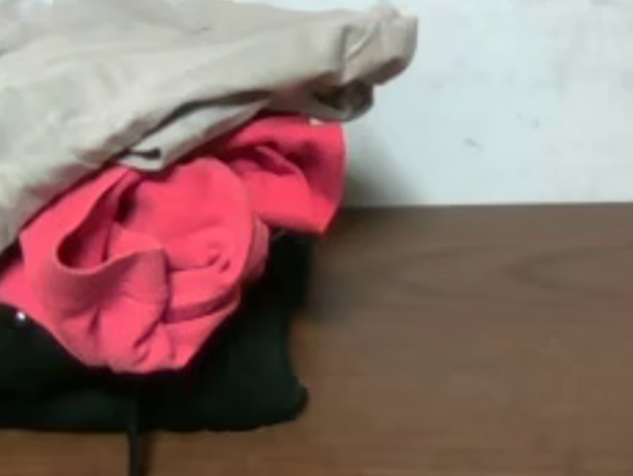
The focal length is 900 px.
Does the cloth at <145, 247> surpass 3 cm in width? Reply YES or NO.
YES.
Estimate the actual length of the cloth at <145, 247>.
Approximately 13.3 cm.
Where along the depth axis is the cloth at <145, 247>, counting from the camera?
Approximately 34.6 cm.
